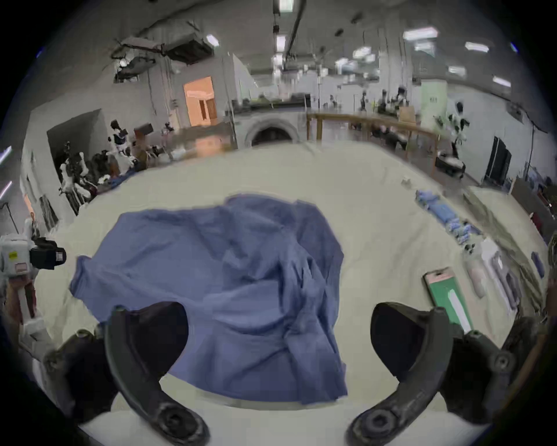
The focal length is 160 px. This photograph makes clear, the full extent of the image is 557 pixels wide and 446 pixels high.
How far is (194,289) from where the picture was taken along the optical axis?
21.7cm

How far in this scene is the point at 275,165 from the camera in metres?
0.591

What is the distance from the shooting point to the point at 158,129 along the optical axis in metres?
4.215

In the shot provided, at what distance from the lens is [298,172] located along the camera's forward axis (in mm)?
525

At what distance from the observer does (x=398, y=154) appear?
2725mm

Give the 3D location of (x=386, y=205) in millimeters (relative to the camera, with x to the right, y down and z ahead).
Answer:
(273, -45, 356)

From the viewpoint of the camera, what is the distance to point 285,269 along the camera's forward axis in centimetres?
20.8

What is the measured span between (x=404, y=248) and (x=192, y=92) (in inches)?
280.10

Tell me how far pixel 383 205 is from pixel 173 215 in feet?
1.687

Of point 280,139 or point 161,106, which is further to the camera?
point 161,106

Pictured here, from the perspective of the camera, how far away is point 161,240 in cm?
30.0

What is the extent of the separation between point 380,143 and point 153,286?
190.69 inches

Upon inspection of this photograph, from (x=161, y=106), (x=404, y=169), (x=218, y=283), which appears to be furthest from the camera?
(x=161, y=106)

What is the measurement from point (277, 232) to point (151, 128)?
6234mm

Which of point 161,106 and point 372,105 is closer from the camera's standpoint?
point 161,106

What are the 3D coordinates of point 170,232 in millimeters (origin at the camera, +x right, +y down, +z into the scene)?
(-242, 20, 320)

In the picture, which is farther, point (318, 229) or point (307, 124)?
point (307, 124)

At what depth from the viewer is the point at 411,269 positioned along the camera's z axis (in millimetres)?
214

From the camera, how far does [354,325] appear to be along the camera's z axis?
0.167 meters

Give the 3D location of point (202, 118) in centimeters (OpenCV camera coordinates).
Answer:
(-284.9, -394.3, 499.8)

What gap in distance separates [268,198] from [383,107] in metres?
5.543

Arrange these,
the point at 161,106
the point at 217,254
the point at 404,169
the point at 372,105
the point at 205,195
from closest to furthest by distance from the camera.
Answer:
the point at 217,254 → the point at 205,195 → the point at 404,169 → the point at 161,106 → the point at 372,105

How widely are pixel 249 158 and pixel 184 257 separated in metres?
0.572
